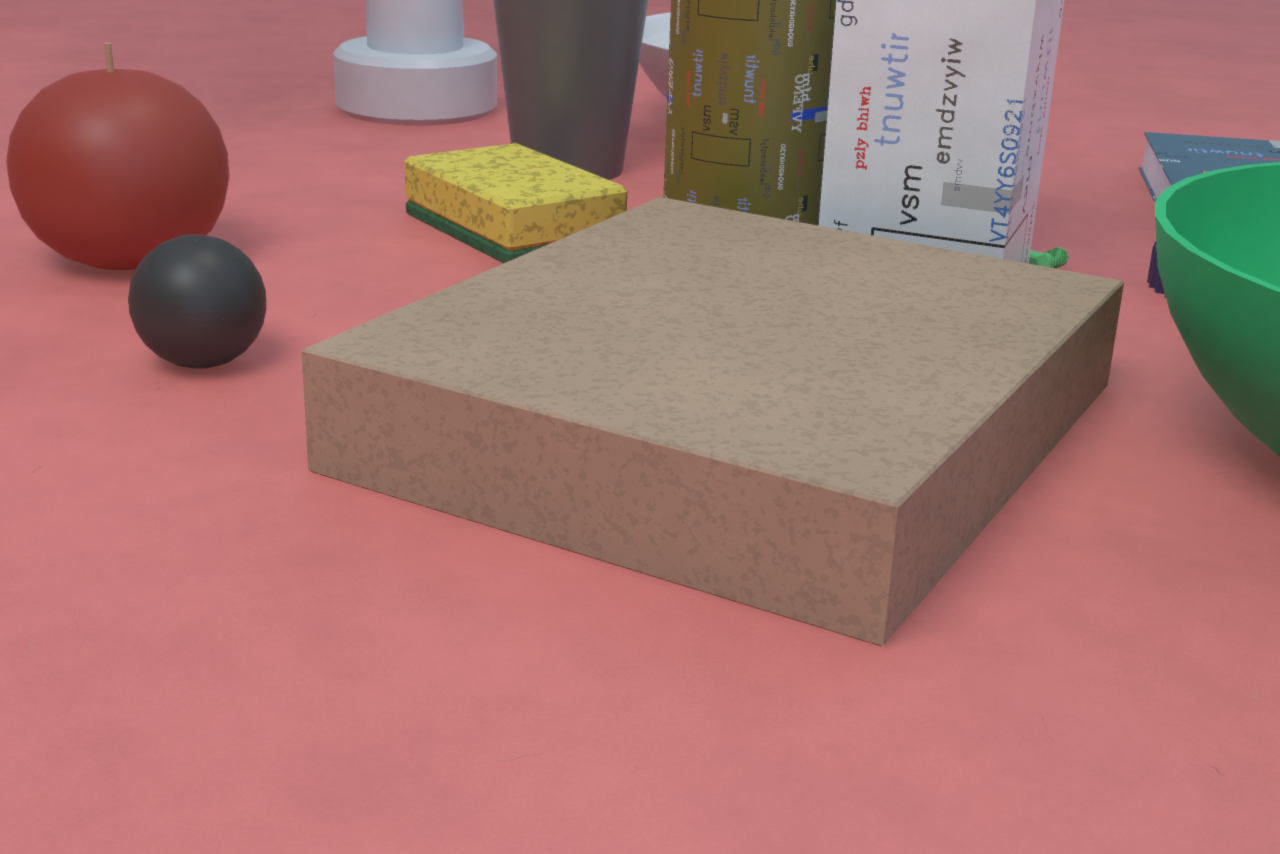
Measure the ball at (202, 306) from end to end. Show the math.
True size ~ 4.2 cm
Edge pixels: (149, 253), (245, 349)
Size in the image = sqrt((245 - 149)**2 + (349 - 253)**2) = 136 px
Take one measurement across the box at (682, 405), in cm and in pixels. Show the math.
True size ~ 20.2 cm
Edge pixels: (324, 340), (1034, 469)
Size in the image = sqrt((1034 - 324)**2 + (469 - 340)**2) = 722 px
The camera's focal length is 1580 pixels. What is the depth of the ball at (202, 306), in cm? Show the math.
Distance from the camera = focal length * true size / size in the image = 1580 * 4.2 / 136 = 48.8 cm
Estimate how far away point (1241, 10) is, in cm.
135.1
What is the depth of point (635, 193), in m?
0.729
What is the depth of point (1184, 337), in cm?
44.4
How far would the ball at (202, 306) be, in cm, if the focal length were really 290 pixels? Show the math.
Distance from the camera = focal length * true size / size in the image = 290 * 4.2 / 136 = 9.0 cm
